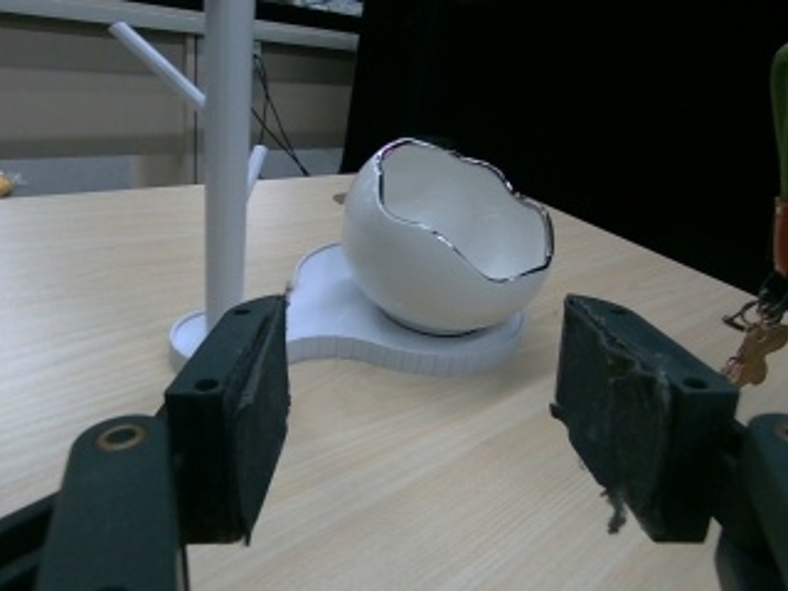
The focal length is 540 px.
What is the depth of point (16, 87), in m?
1.306
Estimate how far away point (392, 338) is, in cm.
32.6
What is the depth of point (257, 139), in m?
1.734
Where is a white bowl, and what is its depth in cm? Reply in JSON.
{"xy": [478, 237], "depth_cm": 38.7}
